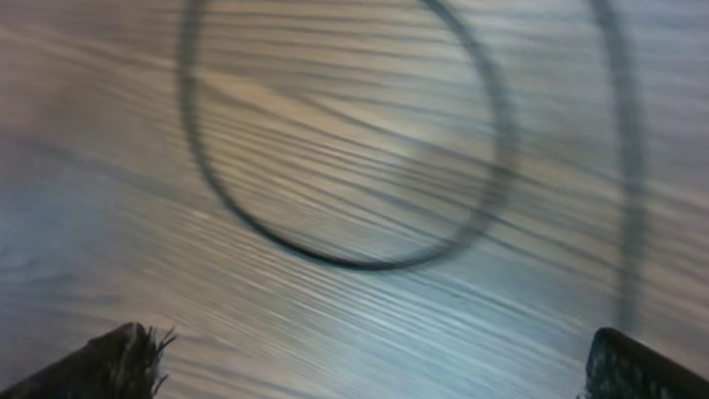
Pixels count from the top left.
Q1. In the actual world, the surface at <220, 337> is how far from the surface at <546, 8> in cm?
A1. 25.6 cm

Q2. How far would I have to move to get from the surface at <388, 303> to the surface at <657, 323> in a straight line in cm?
A2. 12.2 cm

Q3. What's the camera depth reading for the surface at <662, 104> in cm?
A3. 16.7 cm

Q4. I'd like the distance from the camera to the surface at <388, 303>. Answer in cm.
A4. 23.4 cm

Q5. From the surface at <141, 207>, how far is the surface at <188, 46> in cm?
A5. 10.6 cm

Q6. Let me know the depth of the surface at <546, 8>. Answer in cm.
A6. 17.5 cm

Q7. Estimate the camera's range to the surface at <141, 207>. Answer in cm.
A7. 28.6 cm

